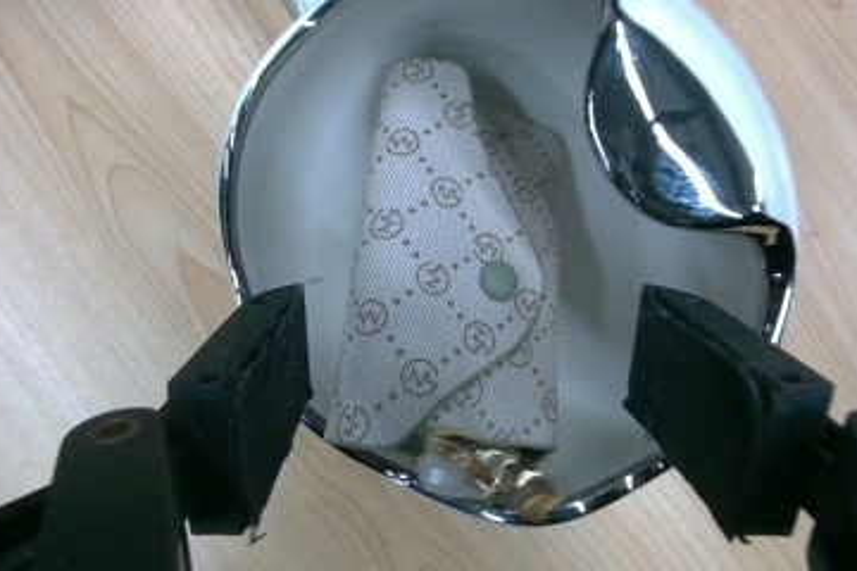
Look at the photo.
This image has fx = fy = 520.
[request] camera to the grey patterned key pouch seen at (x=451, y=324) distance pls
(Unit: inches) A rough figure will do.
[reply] Approx. 5 inches
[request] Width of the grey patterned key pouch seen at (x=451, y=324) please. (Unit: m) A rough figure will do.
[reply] Approx. 0.05 metres
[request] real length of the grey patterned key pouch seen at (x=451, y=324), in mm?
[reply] Approx. 95 millimetres
